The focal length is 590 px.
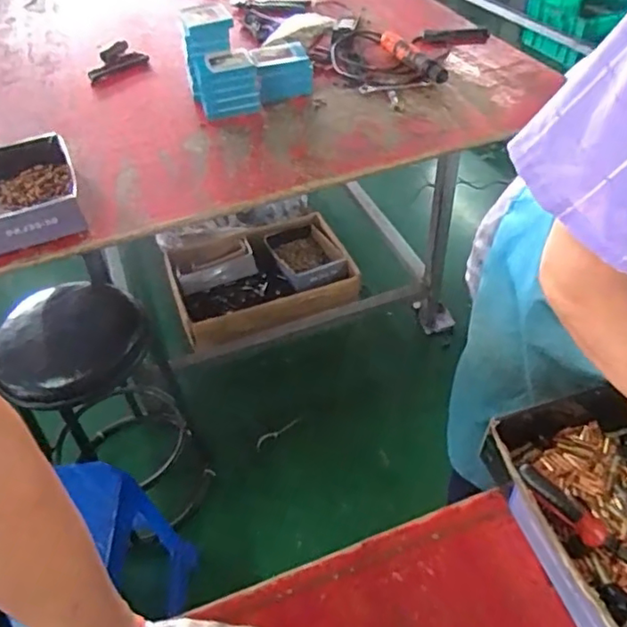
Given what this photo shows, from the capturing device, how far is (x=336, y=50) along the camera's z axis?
4.651 feet

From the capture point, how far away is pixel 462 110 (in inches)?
49.00

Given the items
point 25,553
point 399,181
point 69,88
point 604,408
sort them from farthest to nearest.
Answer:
1. point 399,181
2. point 69,88
3. point 604,408
4. point 25,553

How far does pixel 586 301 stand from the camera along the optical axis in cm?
49.7

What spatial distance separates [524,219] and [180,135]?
77.1 centimetres

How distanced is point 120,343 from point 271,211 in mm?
1088

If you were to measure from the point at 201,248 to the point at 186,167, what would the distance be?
0.814 m

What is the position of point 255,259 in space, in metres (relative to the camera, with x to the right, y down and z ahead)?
(-0.192, -0.177, 1.927)

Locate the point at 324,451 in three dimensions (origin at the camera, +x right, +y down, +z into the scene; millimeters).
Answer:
(30, 381, 1620)

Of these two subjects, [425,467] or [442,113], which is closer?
[442,113]

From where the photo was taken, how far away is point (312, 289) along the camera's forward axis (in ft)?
6.085

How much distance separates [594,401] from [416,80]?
0.886m

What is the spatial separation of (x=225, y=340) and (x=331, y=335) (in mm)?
322

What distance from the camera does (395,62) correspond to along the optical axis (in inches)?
53.71

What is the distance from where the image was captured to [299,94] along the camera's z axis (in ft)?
4.294

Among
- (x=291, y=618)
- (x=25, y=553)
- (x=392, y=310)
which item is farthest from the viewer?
(x=392, y=310)

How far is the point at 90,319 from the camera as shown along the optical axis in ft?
3.853

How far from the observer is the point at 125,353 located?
111.6 cm

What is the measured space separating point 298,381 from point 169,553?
629 mm

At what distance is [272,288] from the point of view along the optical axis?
188.3 centimetres

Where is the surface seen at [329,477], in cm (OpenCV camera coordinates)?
(4.3, 43.8, 157.0)

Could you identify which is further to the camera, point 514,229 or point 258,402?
point 258,402

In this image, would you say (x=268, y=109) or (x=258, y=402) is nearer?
(x=268, y=109)
